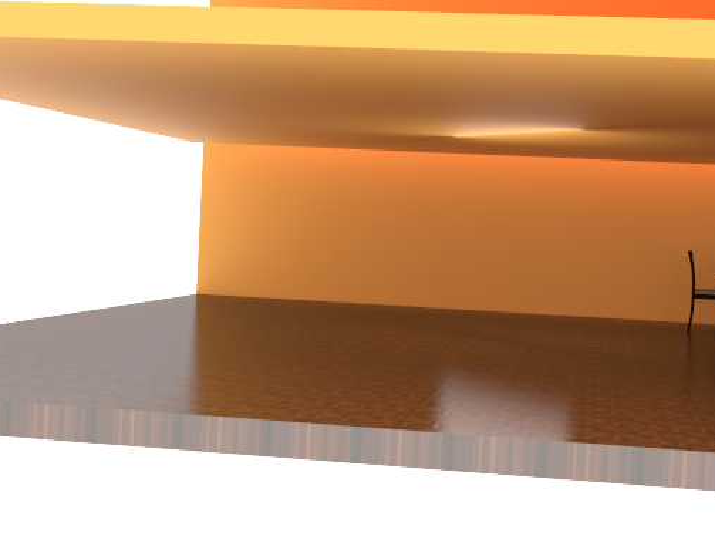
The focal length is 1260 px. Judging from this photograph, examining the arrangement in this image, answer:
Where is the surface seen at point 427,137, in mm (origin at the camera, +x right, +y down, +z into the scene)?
(627, -1177, 11305)

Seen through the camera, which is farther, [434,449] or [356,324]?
[356,324]

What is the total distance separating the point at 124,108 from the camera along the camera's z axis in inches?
390

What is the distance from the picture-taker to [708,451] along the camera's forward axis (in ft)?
17.9

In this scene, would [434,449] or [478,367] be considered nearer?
[434,449]

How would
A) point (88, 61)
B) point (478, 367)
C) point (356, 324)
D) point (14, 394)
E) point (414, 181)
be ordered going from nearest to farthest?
point (14, 394) → point (88, 61) → point (478, 367) → point (356, 324) → point (414, 181)

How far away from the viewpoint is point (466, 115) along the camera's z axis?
8.90 m

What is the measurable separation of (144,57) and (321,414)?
6.75 feet

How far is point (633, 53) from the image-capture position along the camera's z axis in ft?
17.9

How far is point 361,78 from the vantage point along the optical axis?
6938 mm

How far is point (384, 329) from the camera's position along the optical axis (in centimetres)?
1101

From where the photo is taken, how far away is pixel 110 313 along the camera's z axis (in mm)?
11322

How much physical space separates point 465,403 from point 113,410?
184 cm

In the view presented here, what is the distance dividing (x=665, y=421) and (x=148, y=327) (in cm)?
501

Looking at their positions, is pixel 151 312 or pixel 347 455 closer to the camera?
pixel 347 455

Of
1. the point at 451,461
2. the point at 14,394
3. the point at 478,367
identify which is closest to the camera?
the point at 451,461

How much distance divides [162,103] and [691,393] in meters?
4.28

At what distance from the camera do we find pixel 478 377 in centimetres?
780

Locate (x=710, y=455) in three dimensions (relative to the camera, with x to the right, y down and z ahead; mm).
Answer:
(1537, 819, 5452)

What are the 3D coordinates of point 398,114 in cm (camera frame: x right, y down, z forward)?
(30, -111, 908)

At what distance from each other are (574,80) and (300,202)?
8.10 meters

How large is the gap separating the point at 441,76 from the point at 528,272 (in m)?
7.53

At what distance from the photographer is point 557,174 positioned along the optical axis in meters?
13.8
